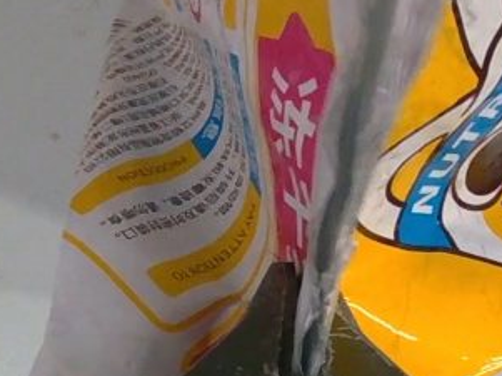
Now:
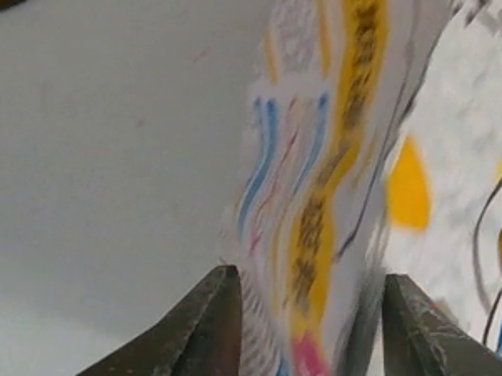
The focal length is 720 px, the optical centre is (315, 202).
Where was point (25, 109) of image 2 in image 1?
out of view
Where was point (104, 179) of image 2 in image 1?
[15, 206]
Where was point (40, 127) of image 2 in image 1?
out of view
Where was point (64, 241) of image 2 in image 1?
out of view
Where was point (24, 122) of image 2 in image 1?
out of view
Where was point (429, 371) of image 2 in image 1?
on the gripper
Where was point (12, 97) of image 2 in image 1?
out of view
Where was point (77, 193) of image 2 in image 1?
out of view
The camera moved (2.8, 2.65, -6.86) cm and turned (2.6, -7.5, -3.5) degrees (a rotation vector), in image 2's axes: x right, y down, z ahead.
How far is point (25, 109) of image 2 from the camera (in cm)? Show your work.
In image 1: out of view, so can't triangulate
Estimated depth ≈ 47.3 cm
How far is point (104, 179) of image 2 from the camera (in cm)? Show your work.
In image 1: (15, 206)
Lens distortion: small
Corrected for the turn = (15, 206) rotated by (-2.6, 7.5, 3.5) degrees = (120, 223)
Disparity in y = 223 - 179 = 44 px
Pixels from centre = 223 - 202 = 21 px
Depth = (focal length * move down - pixels from centre * move ahead) / disparity = (720 * 2.65 - 21 * (-6.86)) / 44 = (1908 - (-144.06)) / 44 = 2052.06 / 44 = 46.6 cm
